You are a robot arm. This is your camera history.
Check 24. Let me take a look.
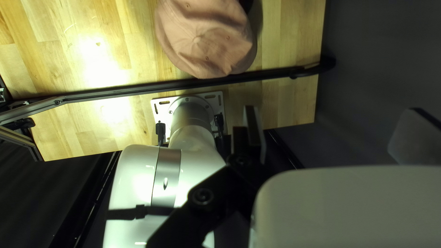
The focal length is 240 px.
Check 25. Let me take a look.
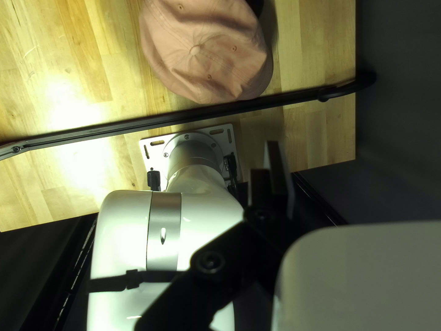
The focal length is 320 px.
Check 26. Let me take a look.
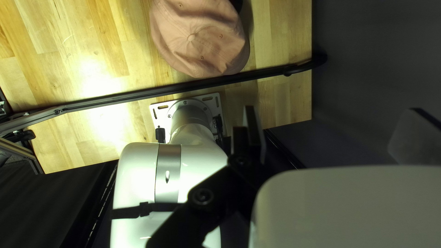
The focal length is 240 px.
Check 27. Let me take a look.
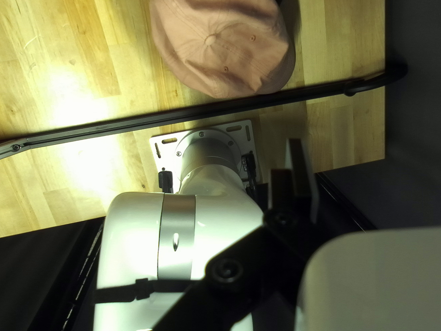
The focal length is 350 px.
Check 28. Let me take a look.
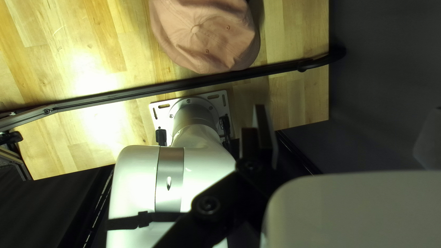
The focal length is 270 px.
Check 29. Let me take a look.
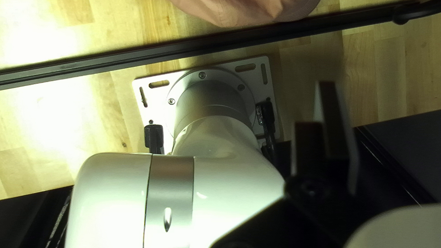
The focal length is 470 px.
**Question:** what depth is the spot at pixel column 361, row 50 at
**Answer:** Roughly 25.9 inches

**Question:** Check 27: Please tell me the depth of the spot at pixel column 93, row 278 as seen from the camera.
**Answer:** Roughly 47.0 inches

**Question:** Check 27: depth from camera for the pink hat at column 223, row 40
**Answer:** Roughly 18.5 inches

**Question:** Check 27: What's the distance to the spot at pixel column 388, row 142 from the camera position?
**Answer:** Roughly 28.0 inches

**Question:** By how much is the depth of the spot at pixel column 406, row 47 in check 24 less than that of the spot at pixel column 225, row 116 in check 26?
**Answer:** 11.0 inches

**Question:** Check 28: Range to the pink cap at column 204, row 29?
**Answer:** Roughly 18.5 inches

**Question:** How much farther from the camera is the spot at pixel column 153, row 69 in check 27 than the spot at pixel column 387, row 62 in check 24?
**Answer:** 6.6 inches

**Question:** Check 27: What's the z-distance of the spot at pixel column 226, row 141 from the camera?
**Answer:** Roughly 24.1 inches

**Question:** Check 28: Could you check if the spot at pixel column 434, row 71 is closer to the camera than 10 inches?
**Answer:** No

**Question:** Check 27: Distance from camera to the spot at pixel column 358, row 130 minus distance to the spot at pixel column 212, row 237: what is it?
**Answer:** Roughly 12.0 inches

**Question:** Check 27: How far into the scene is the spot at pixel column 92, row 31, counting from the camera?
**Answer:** Roughly 23.2 inches

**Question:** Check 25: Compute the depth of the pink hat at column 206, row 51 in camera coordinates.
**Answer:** Roughly 18.6 inches

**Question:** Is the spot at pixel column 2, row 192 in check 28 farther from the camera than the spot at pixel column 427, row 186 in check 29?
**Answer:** Yes

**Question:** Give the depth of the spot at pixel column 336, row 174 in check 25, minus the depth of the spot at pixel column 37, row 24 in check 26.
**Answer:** 13.5 inches

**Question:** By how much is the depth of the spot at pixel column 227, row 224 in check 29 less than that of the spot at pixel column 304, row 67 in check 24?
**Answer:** 10.5 inches

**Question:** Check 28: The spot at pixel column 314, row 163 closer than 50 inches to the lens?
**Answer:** Yes

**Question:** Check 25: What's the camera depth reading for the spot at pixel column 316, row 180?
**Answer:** Roughly 41.1 inches

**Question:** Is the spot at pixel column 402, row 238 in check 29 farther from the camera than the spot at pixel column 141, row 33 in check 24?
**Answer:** No

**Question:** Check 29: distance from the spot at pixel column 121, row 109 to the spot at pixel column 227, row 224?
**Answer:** Roughly 13.5 inches

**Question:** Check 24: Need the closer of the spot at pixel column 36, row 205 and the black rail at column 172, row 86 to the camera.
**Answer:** The black rail at column 172, row 86

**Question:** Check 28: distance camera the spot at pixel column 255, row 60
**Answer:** Roughly 25.4 inches

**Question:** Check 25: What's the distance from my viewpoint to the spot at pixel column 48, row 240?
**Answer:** Roughly 49.6 inches

